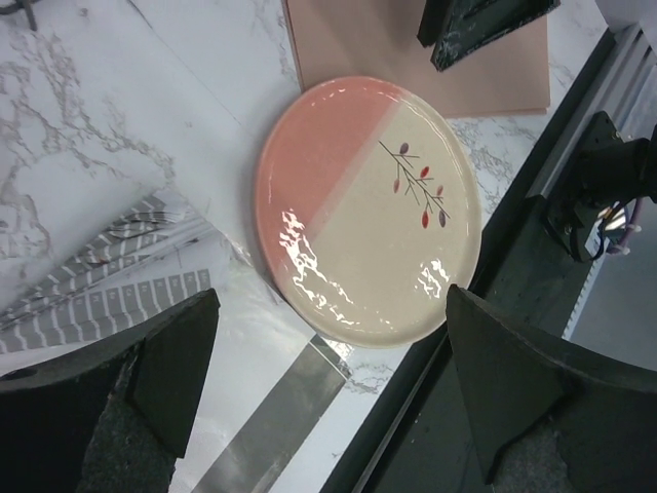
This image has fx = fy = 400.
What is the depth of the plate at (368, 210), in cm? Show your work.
Actual size ≈ 20.9 cm
Edges: (368, 78), (368, 346)
Apparent size = 346 − 78 = 268 px
Depth = focal length × actual size ÷ apparent size = 400 × 20.9 ÷ 268 = 31.2 cm
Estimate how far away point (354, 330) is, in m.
0.30
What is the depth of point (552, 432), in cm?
7.6
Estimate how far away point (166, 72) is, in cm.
25.5
